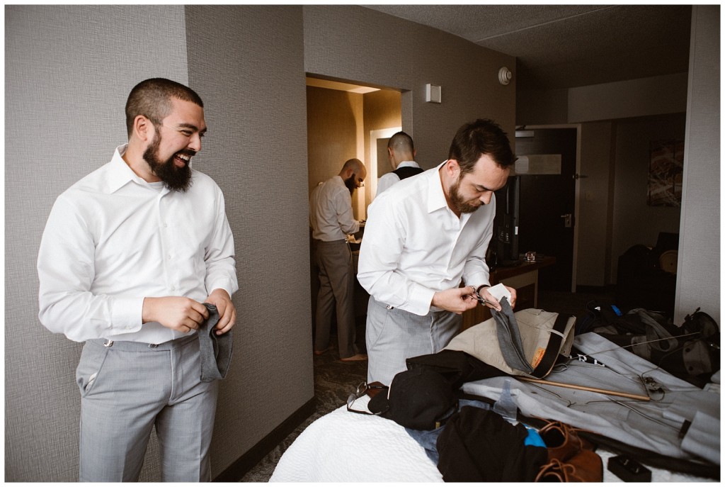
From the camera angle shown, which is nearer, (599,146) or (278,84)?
(278,84)

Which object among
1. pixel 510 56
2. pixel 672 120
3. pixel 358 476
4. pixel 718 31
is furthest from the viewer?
pixel 672 120

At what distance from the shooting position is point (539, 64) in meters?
5.18

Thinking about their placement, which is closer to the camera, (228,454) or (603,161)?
(228,454)

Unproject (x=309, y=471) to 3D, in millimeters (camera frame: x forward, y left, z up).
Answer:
(1352, 158, -673)

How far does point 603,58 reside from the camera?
4918mm

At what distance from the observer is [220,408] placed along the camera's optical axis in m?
2.26

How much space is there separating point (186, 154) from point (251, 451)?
1.73 metres

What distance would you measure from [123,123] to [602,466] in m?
1.98

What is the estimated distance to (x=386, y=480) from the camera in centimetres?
114

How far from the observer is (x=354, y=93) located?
534cm

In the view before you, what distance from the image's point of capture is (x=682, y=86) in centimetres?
554

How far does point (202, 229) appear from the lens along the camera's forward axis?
155 centimetres

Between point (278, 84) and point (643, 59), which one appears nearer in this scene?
point (278, 84)

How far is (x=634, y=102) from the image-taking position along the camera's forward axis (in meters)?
5.89

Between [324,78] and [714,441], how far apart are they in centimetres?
278

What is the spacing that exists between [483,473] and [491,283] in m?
2.44

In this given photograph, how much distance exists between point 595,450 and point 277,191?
6.65 feet

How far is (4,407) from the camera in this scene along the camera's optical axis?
1.63 metres

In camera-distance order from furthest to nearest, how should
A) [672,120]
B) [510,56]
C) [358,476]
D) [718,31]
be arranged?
[672,120] > [510,56] > [718,31] > [358,476]

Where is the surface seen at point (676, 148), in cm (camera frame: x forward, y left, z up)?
(607, -416, 126)

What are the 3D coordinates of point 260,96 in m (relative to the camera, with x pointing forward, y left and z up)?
(2.47, 0.55, 0.80)

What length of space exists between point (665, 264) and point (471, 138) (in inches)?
159
